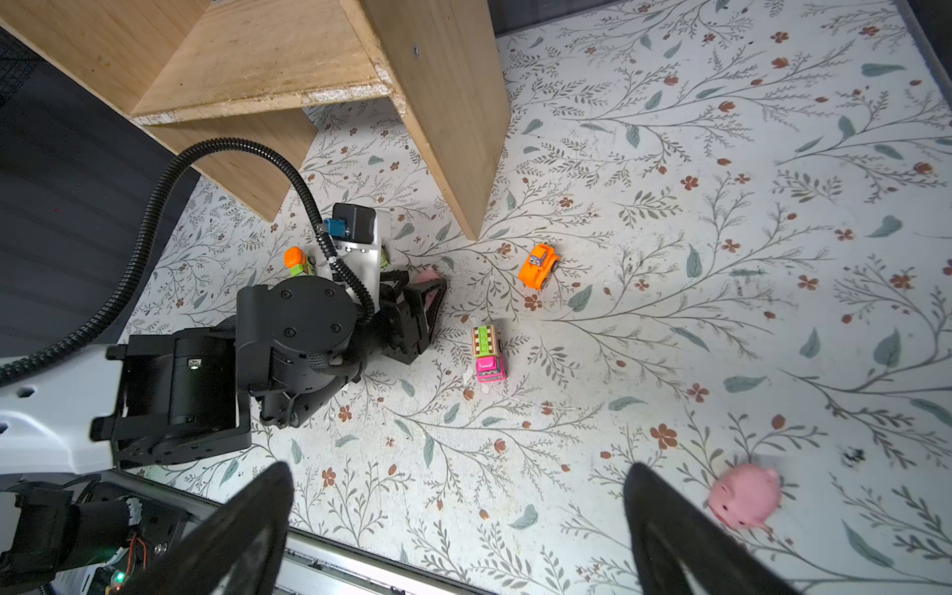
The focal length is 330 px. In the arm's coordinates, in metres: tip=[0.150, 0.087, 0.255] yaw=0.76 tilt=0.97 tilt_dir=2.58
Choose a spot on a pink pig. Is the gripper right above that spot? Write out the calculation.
Pink pig: pixel (745, 492)
Spot straight below the gripper: (547, 470)
Gap right in the picture ≈ 0.139 m
Gap up in the picture ≈ -0.012 m
Picture right, in the arm's axes = (cos(yaw), sin(yaw)) = (cos(0.76), sin(0.76)) = (0.725, 0.689)
Picture up, in the arm's axes = (-sin(yaw), cos(yaw)) = (-0.689, 0.725)
Move = gap right × picture right + gap up × picture up = 0.139 × (0.725, 0.689) + (-0.012) × (-0.689, 0.725) = (0.109, 0.087) m
Target = tip + move = (0.150, 0.087) + (0.109, 0.087) = (0.259, 0.174) m
Distance to move = √(0.109² + 0.087²) = 0.139 m
Lined up (within 0.02 m)? 0.139 ≥ 0.02, so no
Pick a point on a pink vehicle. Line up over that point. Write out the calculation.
Pink vehicle: pixel (491, 370)
Spot straight below the gripper: (547, 470)
Gap right in the picture ≈ -0.043 m
Gap up in the picture ≈ 0.084 m
Picture right, in the arm's axes = (cos(yaw), sin(yaw)) = (cos(0.76), sin(0.76)) = (0.725, 0.689)
Picture up, in the arm's axes = (-sin(yaw), cos(yaw)) = (-0.689, 0.725)
Move = gap right × picture right + gap up × picture up = -0.043 × (0.725, 0.689) + 0.084 × (-0.689, 0.725) = (-0.089, 0.031) m
Target = tip + move = (0.150, 0.087) + (-0.089, 0.031) = (0.061, 0.118) m
Distance to move = √((-0.089)² + 0.031²) = 0.094 m
Lined up to begin with (within 0.02 m)? 0.094 ≥ 0.02, so no
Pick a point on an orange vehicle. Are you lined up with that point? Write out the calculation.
Orange vehicle: pixel (533, 275)
Spot straight below the gripper: (547, 470)
Gap right in the picture ≈ 0.009 m (measured parallel to the ground, though from here the point appears left of the landing spot)
Gap up in the picture ≈ 0.175 m
Picture right, in the arm's axes = (cos(yaw), sin(yaw)) = (cos(0.76), sin(0.76)) = (0.725, 0.689)
Picture up, in the arm's axes = (-sin(yaw), cos(yaw)) = (-0.689, 0.725)
Move = gap right × picture right + gap up × picture up = 0.009 × (0.725, 0.689) + 0.175 × (-0.689, 0.725) = (-0.114, 0.133) m
Target = tip + move = (0.150, 0.087) + (-0.114, 0.133) = (0.036, 0.220) m
Distance to move = √((-0.114)² + 0.133²) = 0.175 m
Lined up (within 0.02 m)? 0.175 ≥ 0.02, so no
